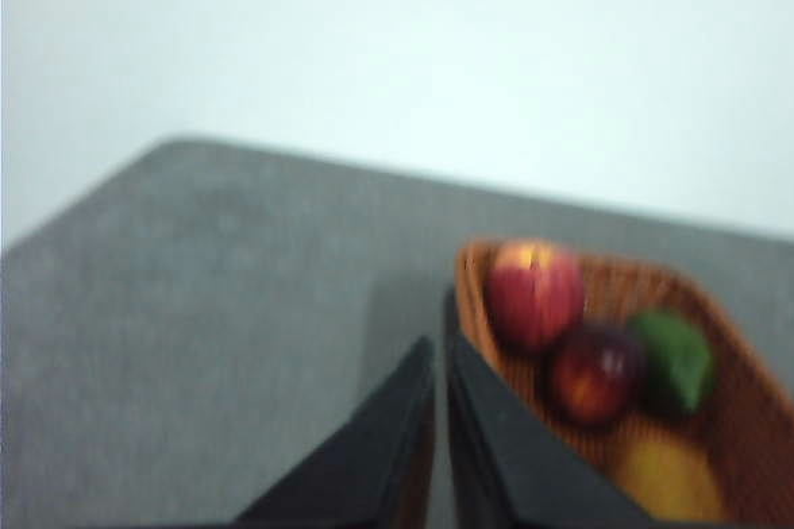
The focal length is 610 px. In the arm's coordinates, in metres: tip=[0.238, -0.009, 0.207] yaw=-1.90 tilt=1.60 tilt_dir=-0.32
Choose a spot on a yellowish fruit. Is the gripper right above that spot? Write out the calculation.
Yellowish fruit: pixel (662, 474)
Going straight down, the gripper lands: below the image
Gap right in the image ~ 0.126 m
Gap up in the image ~ 0.129 m
Image right, in the arm's axes = (cos(yaw), sin(yaw)) = (cos(-1.90), sin(-1.90)) = (-0.323, -0.946)
Image up, in the arm's axes = (-sin(yaw), cos(yaw)) = (0.946, -0.323)
Move = gap right * image right + gap up * image up = 0.126 * (-0.323, -0.946) + 0.129 * (0.946, -0.323) = (0.081, -0.161) m
Goal = tip + move = (0.238, -0.009) + (0.081, -0.161) = (0.319, -0.170) m
Length of the move = sqrt(0.081**2 + (-0.161)**2) = 0.180 m
Lined up (within 0.02 m)? 0.180 >= 0.02, so no
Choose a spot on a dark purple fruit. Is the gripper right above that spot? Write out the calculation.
Dark purple fruit: pixel (593, 374)
Going straight down, the gripper lands: below the image
Gap right in the image ~ 0.110 m
Gap up in the image ~ 0.203 m
Image right, in the arm's axes = (cos(yaw), sin(yaw)) = (cos(-1.90), sin(-1.90)) = (-0.323, -0.946)
Image up, in the arm's axes = (-sin(yaw), cos(yaw)) = (0.946, -0.323)
Move = gap right * image right + gap up * image up = 0.110 * (-0.323, -0.946) + 0.203 * (0.946, -0.323) = (0.157, -0.170) m
Goal = tip + move = (0.238, -0.009) + (0.157, -0.170) = (0.395, -0.179) m
Length of the move = sqrt(0.157**2 + (-0.170)**2) = 0.231 m
Lined up (within 0.02 m)? 0.231 >= 0.02, so no
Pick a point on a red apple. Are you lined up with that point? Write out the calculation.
Red apple: pixel (535, 294)
Going straight down, the gripper lands: below the image
Gap right in the image ~ 0.080 m
Gap up in the image ~ 0.260 m
Image right, in the arm's axes = (cos(yaw), sin(yaw)) = (cos(-1.90), sin(-1.90)) = (-0.323, -0.946)
Image up, in the arm's axes = (-sin(yaw), cos(yaw)) = (0.946, -0.323)
Move = gap right * image right + gap up * image up = 0.080 * (-0.323, -0.946) + 0.260 * (0.946, -0.323) = (0.220, -0.160) m
Goal = tip + move = (0.238, -0.009) + (0.220, -0.160) = (0.458, -0.169) m
Length of the move = sqrt(0.220**2 + (-0.160)**2) = 0.272 m
Lined up (within 0.02 m)? 0.272 >= 0.02, so no
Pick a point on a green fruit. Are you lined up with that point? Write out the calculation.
Green fruit: pixel (677, 360)
Going straight down, the gripper lands: below the image
Gap right in the image ~ 0.169 m
Gap up in the image ~ 0.228 m
Image right, in the arm's axes = (cos(yaw), sin(yaw)) = (cos(-1.90), sin(-1.90)) = (-0.323, -0.946)
Image up, in the arm's axes = (-sin(yaw), cos(yaw)) = (0.946, -0.323)
Move = gap right * image right + gap up * image up = 0.169 * (-0.323, -0.946) + 0.228 * (0.946, -0.323) = (0.161, -0.234) m
Goal = tip + move = (0.238, -0.009) + (0.161, -0.234) = (0.399, -0.243) m
Length of the move = sqrt(0.161**2 + (-0.234)**2) = 0.284 m
Lined up (within 0.02 m)? 0.284 >= 0.02, so no
